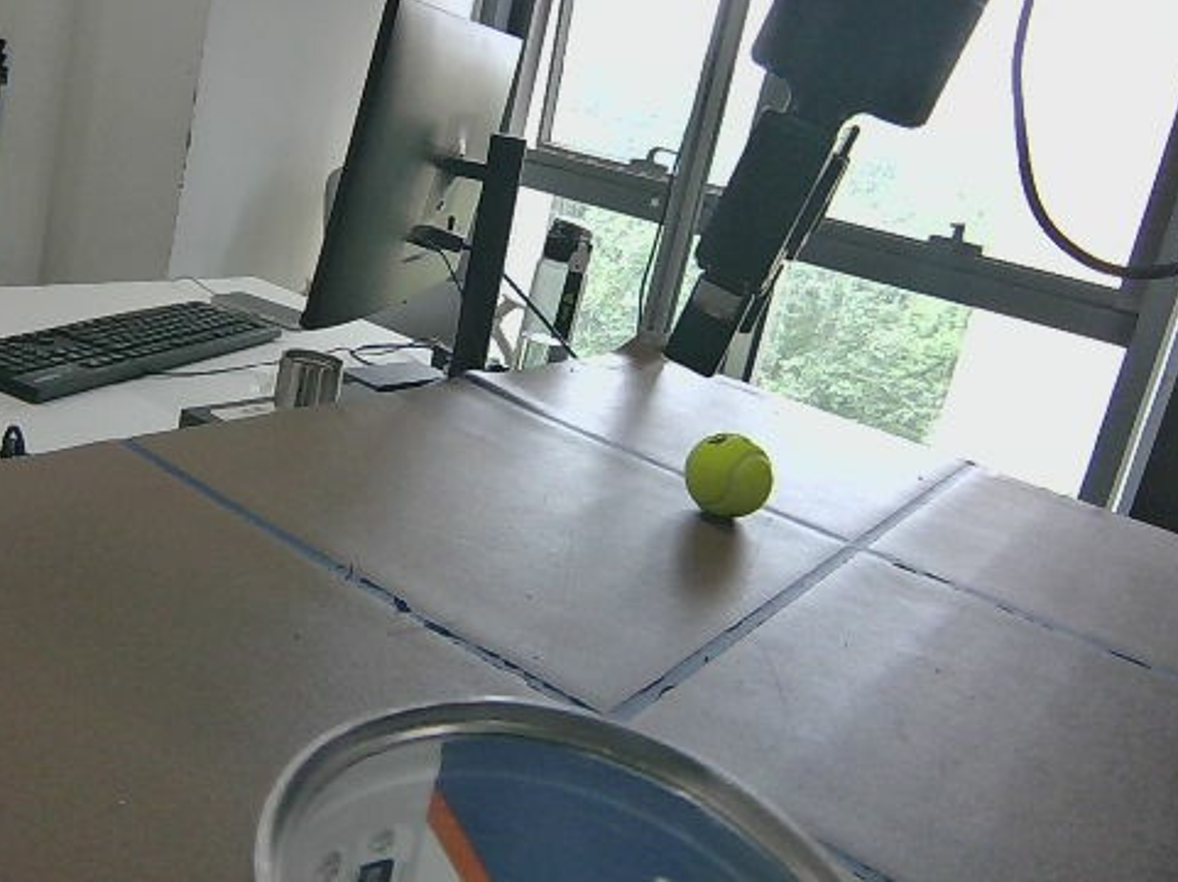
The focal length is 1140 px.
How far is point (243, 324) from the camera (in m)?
1.48
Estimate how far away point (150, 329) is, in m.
1.37
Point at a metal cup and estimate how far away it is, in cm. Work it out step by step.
Pixel: (307, 373)
Endpoints: (279, 376), (339, 386)
Size in the image = √((339 - 279)² + (386 - 376)²) = 61 px
Actual size ≈ 5.4 cm
Distance from the camera = focal length · actual size / size in the image = 1140 · 5.4 / 61 = 100.9 cm
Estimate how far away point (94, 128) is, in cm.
257.5
